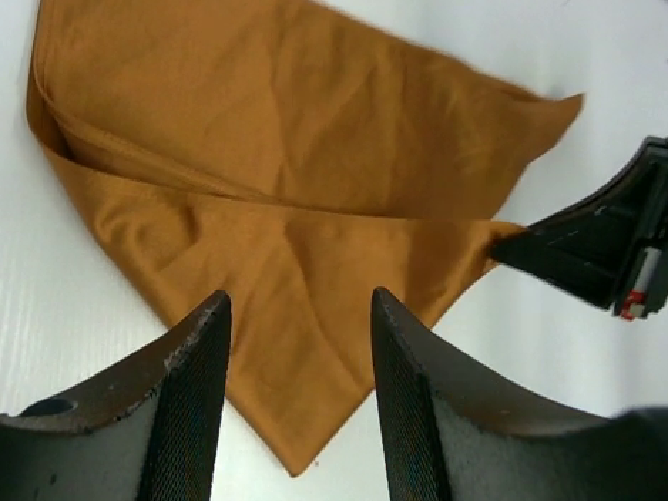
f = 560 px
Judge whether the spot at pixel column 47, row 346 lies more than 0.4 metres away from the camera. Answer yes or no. no
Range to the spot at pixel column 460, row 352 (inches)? 4.0 inches
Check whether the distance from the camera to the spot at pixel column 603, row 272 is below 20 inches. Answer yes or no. yes
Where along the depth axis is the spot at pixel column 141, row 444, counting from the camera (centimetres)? 6.6 centimetres
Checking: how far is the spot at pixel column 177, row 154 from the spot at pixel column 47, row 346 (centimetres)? 12.4 centimetres
